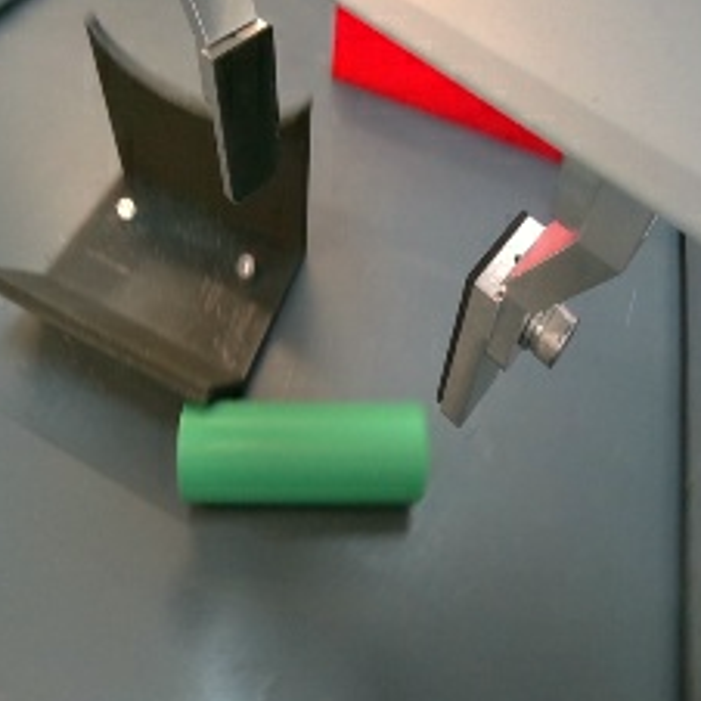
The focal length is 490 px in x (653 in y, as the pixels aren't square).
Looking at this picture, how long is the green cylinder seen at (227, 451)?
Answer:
About 10cm
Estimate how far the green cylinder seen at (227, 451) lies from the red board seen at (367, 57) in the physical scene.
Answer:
About 25cm
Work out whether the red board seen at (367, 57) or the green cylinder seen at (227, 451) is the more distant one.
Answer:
The red board
